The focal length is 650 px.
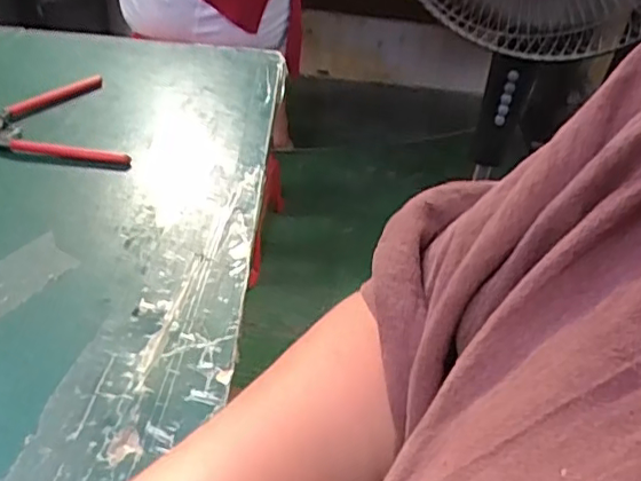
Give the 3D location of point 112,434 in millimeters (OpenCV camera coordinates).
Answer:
(-108, 101, 334)

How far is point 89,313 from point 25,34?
43.3cm

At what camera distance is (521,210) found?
22.5cm

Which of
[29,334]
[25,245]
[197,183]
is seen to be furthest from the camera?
[197,183]

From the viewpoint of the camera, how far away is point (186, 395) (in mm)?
359

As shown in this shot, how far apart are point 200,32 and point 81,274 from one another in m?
0.917

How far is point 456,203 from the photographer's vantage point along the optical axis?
348mm

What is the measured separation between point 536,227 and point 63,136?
454 millimetres

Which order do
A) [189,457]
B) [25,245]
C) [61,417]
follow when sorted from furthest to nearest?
[25,245] > [61,417] > [189,457]

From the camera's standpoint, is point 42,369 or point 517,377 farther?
point 42,369

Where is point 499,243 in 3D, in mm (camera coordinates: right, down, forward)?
(62, 1, 229)

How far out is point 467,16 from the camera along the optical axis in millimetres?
873

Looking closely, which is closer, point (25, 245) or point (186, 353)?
point (186, 353)

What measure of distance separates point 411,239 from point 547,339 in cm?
12.6

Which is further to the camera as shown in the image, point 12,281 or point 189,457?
point 12,281

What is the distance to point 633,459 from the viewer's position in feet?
0.509

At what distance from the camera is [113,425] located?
0.338 meters

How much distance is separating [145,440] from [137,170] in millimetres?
250

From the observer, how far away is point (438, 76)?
96.79 inches

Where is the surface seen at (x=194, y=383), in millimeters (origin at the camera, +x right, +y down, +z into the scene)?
(-72, 81, 367)

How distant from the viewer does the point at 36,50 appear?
0.658 m

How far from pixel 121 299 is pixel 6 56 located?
1.243ft

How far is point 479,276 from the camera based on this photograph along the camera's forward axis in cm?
23.3
